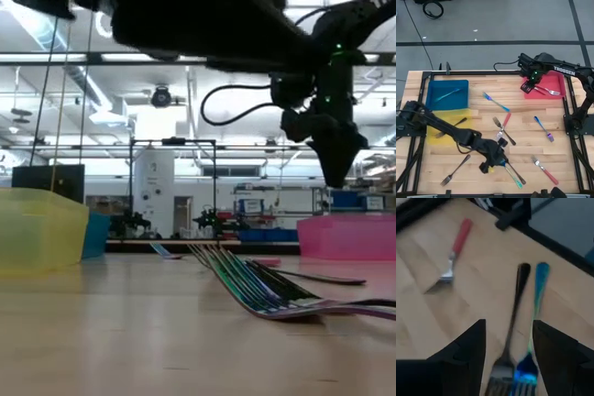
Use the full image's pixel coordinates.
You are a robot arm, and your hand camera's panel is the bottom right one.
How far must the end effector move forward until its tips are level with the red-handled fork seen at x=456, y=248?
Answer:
0.227 meters
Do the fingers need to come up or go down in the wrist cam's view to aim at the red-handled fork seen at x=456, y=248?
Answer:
up
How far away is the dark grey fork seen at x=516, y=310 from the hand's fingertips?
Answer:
0.127 meters
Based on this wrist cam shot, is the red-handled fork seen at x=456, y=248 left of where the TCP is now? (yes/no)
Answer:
yes
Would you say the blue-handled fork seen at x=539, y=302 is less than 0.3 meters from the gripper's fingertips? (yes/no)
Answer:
yes
